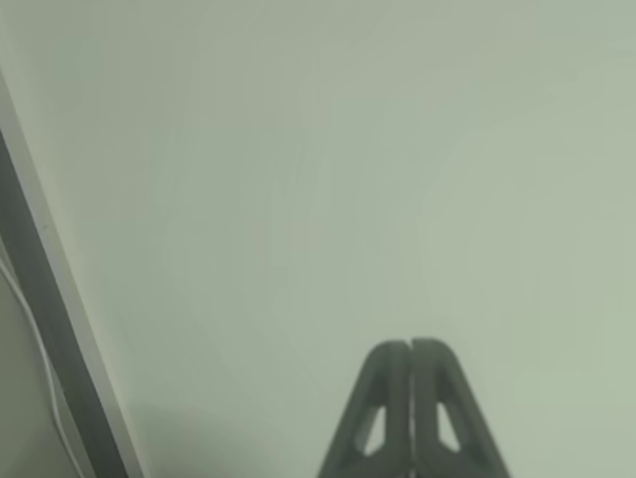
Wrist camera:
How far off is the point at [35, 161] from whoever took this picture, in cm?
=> About 81.2 cm.
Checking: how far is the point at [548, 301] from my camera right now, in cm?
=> 76.0 cm from the camera.
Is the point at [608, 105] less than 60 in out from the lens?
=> Yep.
